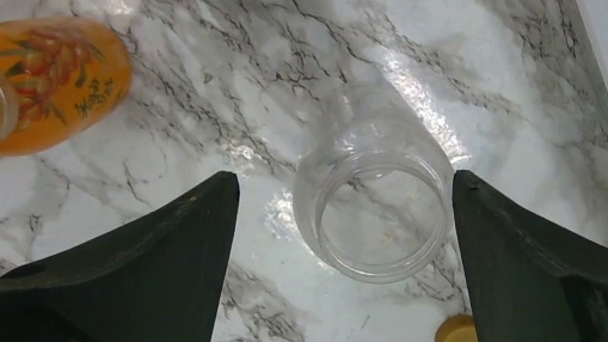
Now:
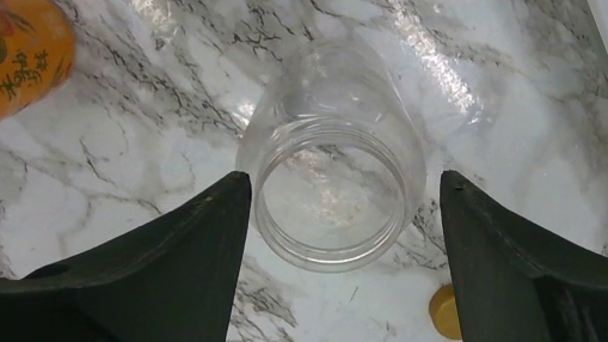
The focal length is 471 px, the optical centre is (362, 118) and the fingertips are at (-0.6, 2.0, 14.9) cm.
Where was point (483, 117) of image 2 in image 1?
[493, 159]
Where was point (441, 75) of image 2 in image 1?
[458, 120]
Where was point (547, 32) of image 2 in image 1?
[552, 86]
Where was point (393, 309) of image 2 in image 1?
[401, 338]
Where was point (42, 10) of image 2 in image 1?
[110, 42]
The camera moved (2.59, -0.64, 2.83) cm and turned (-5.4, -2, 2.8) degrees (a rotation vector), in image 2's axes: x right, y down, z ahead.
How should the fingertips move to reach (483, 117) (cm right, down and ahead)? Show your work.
Match in image 1: (493, 159)
Lens distortion: small
Corrected for the turn = (493, 159) rotated by (5.4, 2, -2.8) degrees = (511, 108)
Shift in x = 511 − 483 = 28 px
Pixels from centre = 511 − 362 = 149 px
Depth = (focal length × move right − pixels from centre × move ahead) / shift = (471 × 2.59 − 149 × 2.83) / 28 = (1219.89 − 421.67) / 28 = 798.22 / 28 = 28.5 cm
Right of the camera = (x − centre x) × depth / focal length = (483 − 362) × 28.5 / 471 = 7.3 cm
Down from the camera = (y − centre y) × depth / focal length = (117 − 118) × 28.5 / 471 = -0.1 cm
Offset = (right, down, depth) − fingertips = (7.3, -0.1, 28.5) − (-0.6, 2.0, 14.9) = (7.9, -2.1, 13.6) cm
Between the fingers? no
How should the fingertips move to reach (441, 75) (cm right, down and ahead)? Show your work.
Match in image 1: (458, 120)
Lens distortion: small
Corrected for the turn = (458, 120) rotated by (5.4, 2, -2.8) degrees = (475, 70)
Shift in x = 475 − 441 = 34 px
Pixels from centre = 475 − 362 = 113 px
Depth = (focal length × move right − pixels from centre × move ahead) / shift = (471 × 2.59 − 113 × 2.83) / 34 = (1219.89 − 319.79) / 34 = 900.1 / 34 = 26.5 cm
Right of the camera = (x − centre x) × depth / focal length = (441 − 362) × 26.5 / 471 = 4.4 cm
Down from the camera = (y − centre y) × depth / focal length = (75 − 118) × 26.5 / 471 = -2.4 cm
Offset = (right, down, depth) − fingertips = (4.4, -2.4, 26.5) − (-0.6, 2.0, 14.9) = (5.0, -4.4, 11.6) cm
Between the fingers? no
